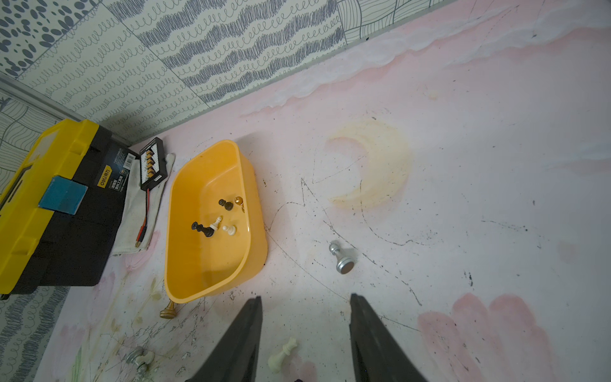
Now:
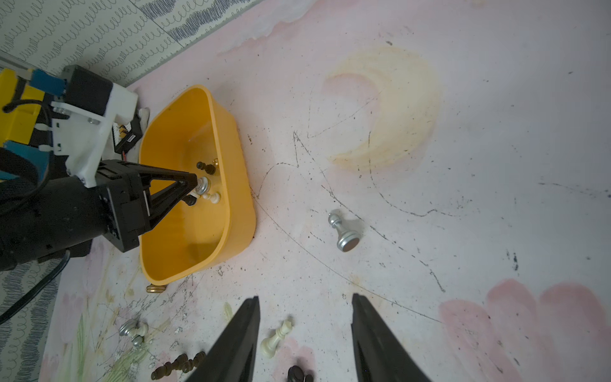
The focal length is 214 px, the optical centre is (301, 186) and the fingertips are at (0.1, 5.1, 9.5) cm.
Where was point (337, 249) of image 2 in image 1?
[336, 272]
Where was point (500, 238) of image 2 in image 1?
[458, 261]
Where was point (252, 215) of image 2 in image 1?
[265, 245]
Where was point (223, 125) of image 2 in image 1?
[246, 170]
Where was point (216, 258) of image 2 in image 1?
[233, 280]
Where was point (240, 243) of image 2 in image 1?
[253, 269]
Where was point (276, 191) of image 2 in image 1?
[285, 225]
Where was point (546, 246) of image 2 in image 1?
[490, 267]
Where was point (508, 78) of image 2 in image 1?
[457, 147]
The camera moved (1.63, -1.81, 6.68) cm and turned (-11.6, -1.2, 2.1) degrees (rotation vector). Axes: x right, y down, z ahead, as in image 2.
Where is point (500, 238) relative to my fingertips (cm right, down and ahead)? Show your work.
Same point in image 1: (458, 261)
Lens distortion: small
Corrected for the turn = (458, 261) rotated by (11.6, 1.2, -2.1) degrees = (459, 210)
Disparity in x = 459 − 500 = -41 px
Pixels from centre = 459 − 301 = 158 px
Depth = (focal length × move right − pixels from centre × move ahead) / disparity = (214 × 1.63 − 158 × 6.68) / (-41) = (348.82 − 1055.44) / (-41) = -706.62 / (-41) = 17.2 cm
Right of the camera ≈ 16.0 cm
Down from the camera ≈ 3.9 cm
From the fingertips = (right, down, depth) − fingertips = (16.0, 3.9, 17.2) − (0.1, 5.1, 9.5) = (15.9, -1.2, 7.7) cm
If I closed now, would that point be between the fingertips? no
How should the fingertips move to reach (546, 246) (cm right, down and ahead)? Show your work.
Same point in image 1: (490, 267)
Lens distortion: small
Corrected for the turn = (490, 267) rotated by (11.6, 1.2, -2.1) degrees = (490, 215)
Disparity in x = 490 − 546 = -56 px
Pixels from centre = 490 − 301 = 189 px
Depth = (focal length × move right − pixels from centre × move ahead) / disparity = (214 × 1.63 − 189 × 6.68) / (-56) = (348.82 − 1262.52) / (-56) = -913.7 / (-56) = 16.3 cm
Right of the camera ≈ 18.7 cm
Down from the camera ≈ 4.3 cm
From the fingertips = (right, down, depth) − fingertips = (18.7, 4.3, 16.3) − (0.1, 5.1, 9.5) = (18.6, -0.8, 6.8) cm
If I closed now, would that point be between the fingertips? no
